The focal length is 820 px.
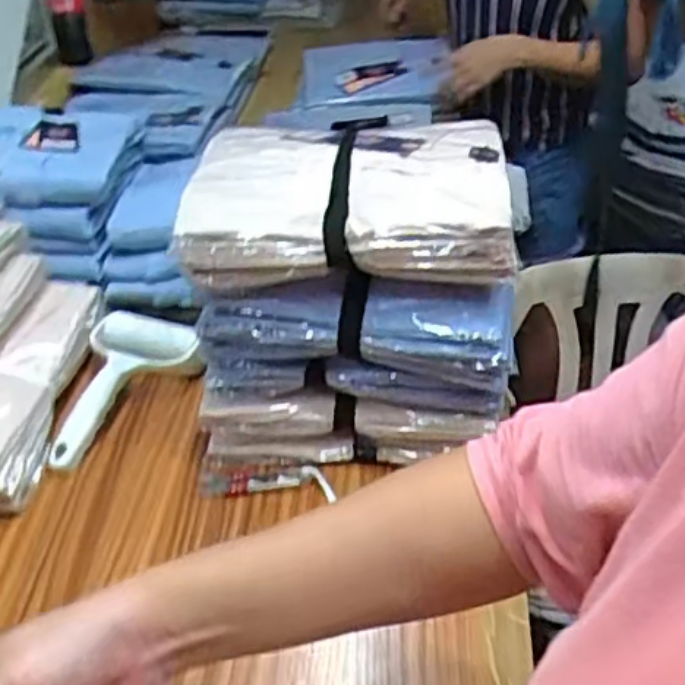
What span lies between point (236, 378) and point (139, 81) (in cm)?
77.1

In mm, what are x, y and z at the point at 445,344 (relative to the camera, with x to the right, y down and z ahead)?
(82, 2, 649)

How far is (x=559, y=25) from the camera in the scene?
1295 millimetres

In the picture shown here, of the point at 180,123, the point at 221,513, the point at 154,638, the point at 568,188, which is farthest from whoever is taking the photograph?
the point at 568,188

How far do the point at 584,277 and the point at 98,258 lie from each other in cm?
67.7

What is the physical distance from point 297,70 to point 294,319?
1047 mm

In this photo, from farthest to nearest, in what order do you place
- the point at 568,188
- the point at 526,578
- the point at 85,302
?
the point at 568,188
the point at 85,302
the point at 526,578

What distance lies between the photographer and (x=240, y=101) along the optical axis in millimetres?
1380

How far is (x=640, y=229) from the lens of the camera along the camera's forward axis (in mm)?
1625

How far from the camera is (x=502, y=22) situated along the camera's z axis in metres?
1.311

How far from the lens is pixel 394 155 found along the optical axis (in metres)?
0.661

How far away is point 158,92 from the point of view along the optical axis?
4.113 feet

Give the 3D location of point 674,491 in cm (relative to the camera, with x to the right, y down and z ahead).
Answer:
(10.7, 4.8, 26.5)

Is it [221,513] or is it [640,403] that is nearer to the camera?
[640,403]

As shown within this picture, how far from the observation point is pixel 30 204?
0.864 metres

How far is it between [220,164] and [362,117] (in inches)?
25.31

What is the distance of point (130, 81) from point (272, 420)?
31.37 inches

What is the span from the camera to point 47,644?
1.144 feet

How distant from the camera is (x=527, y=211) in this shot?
1.414 m

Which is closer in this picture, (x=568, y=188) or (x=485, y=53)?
(x=485, y=53)

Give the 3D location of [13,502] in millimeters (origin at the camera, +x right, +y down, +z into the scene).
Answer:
(-275, 134, 702)

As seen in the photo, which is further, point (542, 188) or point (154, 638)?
point (542, 188)

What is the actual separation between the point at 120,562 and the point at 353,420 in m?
0.226
